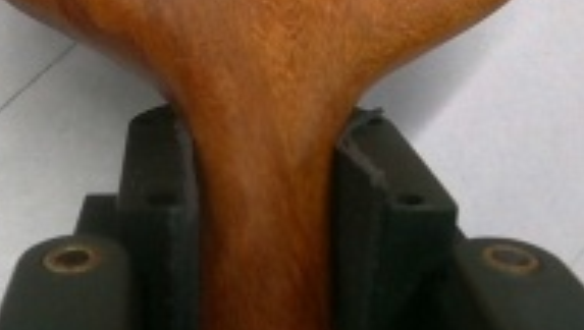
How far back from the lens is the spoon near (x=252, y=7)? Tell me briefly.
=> Relative to the camera, the spoon near (x=252, y=7) sits at a depth of 3.1 in.
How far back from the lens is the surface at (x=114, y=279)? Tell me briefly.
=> Relative to the camera, the surface at (x=114, y=279) sits at a depth of 2.7 in.
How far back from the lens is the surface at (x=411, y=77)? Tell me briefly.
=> Relative to the camera, the surface at (x=411, y=77) sits at a depth of 5.0 in.
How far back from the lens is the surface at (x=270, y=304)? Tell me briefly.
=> Relative to the camera, the surface at (x=270, y=304) sits at a depth of 3.2 in.
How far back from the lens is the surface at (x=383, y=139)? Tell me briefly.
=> Relative to the camera, the surface at (x=383, y=139) sits at a depth of 3.6 in.
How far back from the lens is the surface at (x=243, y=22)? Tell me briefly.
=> Relative to the camera, the surface at (x=243, y=22) sits at a depth of 3.1 in.
